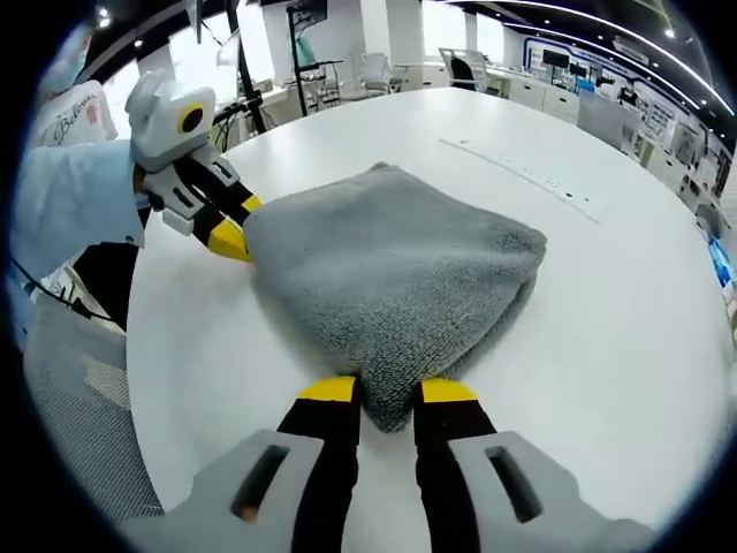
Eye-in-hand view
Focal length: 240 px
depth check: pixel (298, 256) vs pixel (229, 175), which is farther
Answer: Pixel (229, 175) is deeper.
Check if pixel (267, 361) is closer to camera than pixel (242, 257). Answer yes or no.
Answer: yes
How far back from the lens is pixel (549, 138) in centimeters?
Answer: It's about 40.2cm away.
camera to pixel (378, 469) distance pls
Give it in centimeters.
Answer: About 10.5cm from the camera.
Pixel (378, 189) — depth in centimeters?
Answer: It's about 19.9cm away.
